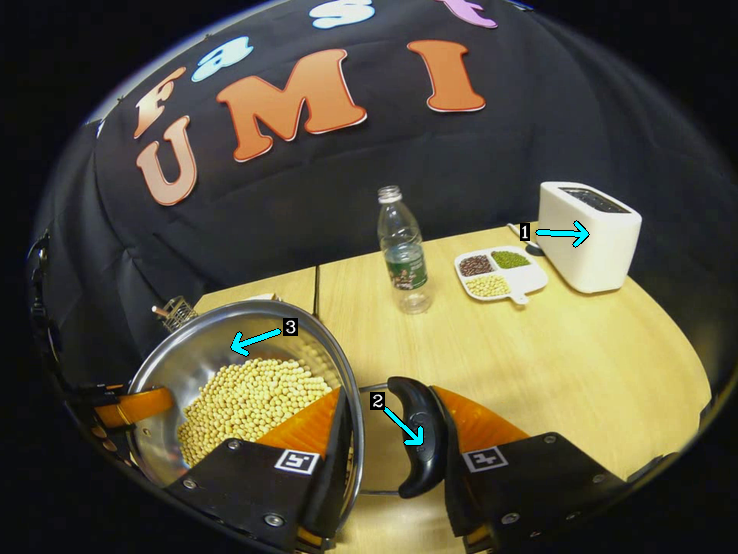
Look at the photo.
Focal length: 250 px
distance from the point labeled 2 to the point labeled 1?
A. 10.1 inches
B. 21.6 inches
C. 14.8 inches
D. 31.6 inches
C
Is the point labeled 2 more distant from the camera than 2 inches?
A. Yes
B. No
A
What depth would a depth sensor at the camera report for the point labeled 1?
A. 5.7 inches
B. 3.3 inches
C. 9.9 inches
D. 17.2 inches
C
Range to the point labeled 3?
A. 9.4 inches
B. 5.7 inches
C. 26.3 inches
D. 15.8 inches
A
